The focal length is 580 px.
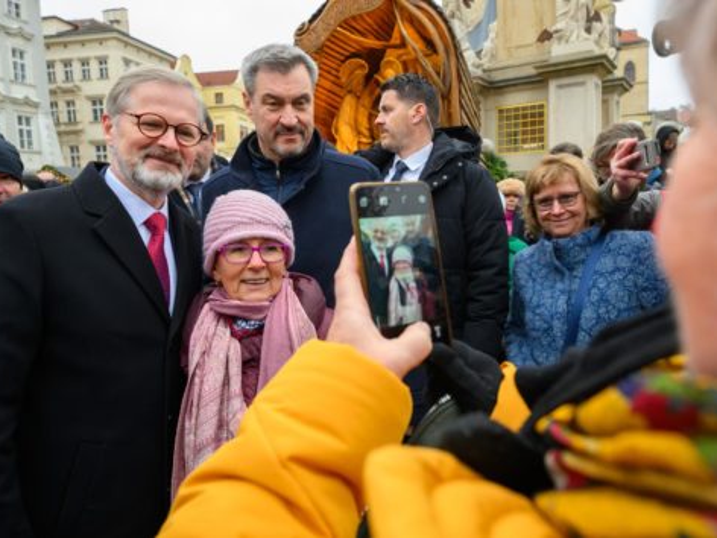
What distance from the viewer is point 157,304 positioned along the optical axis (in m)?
2.02

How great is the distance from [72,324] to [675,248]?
1.84 meters

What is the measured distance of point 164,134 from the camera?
2241mm

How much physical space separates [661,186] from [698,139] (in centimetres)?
449

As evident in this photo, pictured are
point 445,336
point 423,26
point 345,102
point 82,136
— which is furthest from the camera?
point 82,136

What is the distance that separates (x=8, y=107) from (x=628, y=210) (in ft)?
147

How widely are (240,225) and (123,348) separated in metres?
0.61

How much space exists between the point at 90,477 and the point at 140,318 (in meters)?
0.53

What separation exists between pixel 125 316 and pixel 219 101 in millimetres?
66270

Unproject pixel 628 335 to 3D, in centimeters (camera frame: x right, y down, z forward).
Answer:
(37, 9, 76)

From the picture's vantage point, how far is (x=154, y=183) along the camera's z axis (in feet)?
7.08

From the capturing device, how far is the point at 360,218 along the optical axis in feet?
4.82

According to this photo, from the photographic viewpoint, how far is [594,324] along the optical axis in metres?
2.60

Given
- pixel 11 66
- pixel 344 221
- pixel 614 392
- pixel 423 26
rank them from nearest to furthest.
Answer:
1. pixel 614 392
2. pixel 344 221
3. pixel 423 26
4. pixel 11 66

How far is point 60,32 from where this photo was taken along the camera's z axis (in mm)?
55119

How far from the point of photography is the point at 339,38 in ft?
14.5

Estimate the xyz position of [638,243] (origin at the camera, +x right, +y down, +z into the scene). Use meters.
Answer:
(1.34, -0.12, 2.68)

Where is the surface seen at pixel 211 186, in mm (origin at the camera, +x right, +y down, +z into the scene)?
(-749, -426, 3012)

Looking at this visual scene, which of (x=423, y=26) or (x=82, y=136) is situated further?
(x=82, y=136)

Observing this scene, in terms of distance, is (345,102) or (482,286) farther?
(345,102)

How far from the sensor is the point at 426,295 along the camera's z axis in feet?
4.62

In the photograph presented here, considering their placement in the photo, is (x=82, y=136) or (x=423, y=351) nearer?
(x=423, y=351)

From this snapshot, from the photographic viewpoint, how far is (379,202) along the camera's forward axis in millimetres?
1537
